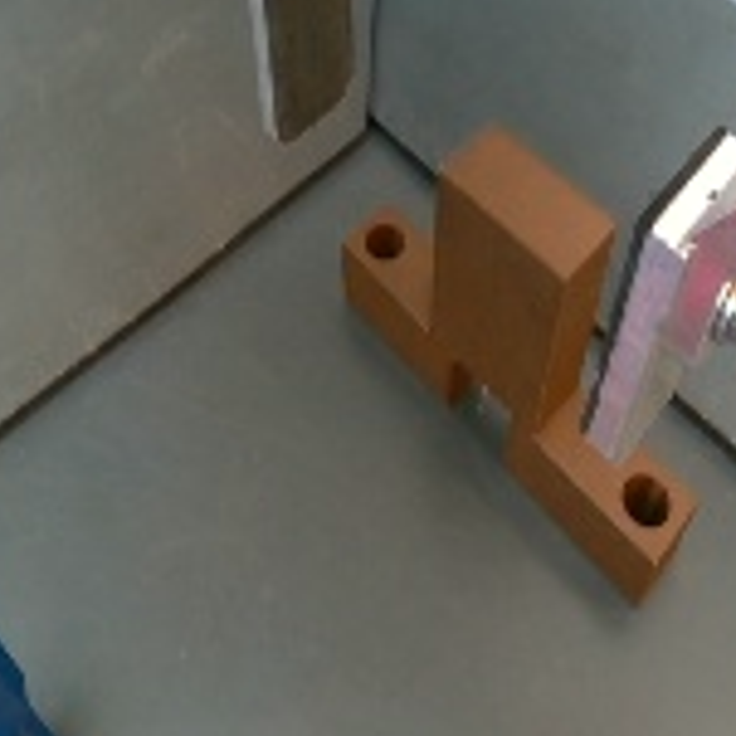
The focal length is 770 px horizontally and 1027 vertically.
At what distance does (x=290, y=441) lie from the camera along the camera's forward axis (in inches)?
13.74

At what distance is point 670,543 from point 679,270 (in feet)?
0.672

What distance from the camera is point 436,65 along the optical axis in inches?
16.70

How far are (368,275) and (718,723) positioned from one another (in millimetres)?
205

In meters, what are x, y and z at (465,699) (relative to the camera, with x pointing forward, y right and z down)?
(0.290, 0.038, 0.096)

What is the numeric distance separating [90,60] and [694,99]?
0.281 metres

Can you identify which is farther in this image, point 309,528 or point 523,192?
point 309,528

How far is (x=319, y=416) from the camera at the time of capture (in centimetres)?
35.5

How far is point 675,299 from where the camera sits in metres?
0.109

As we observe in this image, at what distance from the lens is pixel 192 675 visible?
298 millimetres

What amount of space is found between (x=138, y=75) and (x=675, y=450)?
0.286 meters

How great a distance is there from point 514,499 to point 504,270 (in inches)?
3.50

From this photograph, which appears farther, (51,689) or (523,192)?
(51,689)

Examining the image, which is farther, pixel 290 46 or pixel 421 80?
pixel 421 80

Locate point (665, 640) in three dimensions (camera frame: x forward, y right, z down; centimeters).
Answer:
(29.8, 11.9, 8.2)

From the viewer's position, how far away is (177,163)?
386 mm

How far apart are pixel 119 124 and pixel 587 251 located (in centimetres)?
23.1

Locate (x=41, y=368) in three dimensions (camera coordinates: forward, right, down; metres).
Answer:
(0.357, -0.150, 0.000)

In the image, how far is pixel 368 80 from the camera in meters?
0.440

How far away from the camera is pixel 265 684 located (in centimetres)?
29.5

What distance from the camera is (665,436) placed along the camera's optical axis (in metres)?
0.345

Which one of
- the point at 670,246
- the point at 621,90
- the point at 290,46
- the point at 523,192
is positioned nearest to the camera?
the point at 670,246

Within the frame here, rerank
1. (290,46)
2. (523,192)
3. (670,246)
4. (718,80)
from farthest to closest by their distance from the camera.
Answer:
(718,80) > (523,192) > (290,46) > (670,246)
